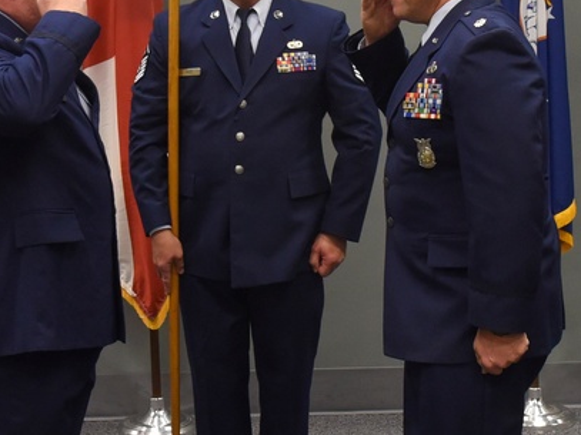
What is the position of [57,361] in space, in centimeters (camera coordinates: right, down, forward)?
(-43, 27, 268)

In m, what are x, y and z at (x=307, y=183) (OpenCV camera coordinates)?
(0.04, -0.08, 3.49)

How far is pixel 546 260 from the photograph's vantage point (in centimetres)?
260

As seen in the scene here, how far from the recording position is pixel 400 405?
501 cm

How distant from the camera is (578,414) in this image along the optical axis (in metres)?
4.84

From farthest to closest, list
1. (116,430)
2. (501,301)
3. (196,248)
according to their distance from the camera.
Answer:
(116,430), (196,248), (501,301)

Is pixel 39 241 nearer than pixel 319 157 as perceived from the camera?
Yes

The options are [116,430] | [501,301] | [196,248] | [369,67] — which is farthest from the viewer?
[116,430]

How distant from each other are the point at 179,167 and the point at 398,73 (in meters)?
0.76

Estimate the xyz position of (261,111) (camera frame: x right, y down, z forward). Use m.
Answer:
(-0.07, -0.25, 3.47)

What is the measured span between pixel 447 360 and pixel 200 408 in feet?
3.67

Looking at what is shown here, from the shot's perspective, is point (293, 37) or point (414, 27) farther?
point (414, 27)

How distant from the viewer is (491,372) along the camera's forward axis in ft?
8.35

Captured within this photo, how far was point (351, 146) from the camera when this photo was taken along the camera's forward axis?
3.51 meters

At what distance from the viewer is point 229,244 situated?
347cm

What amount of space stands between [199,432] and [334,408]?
1.45 m

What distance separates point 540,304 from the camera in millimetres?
2557

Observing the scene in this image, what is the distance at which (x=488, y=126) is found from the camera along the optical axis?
2474 millimetres

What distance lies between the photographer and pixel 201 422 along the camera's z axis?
140 inches

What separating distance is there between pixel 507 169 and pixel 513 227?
0.10m

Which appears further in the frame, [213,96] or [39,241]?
[213,96]

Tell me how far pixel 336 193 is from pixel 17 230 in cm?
108

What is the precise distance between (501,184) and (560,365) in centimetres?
264
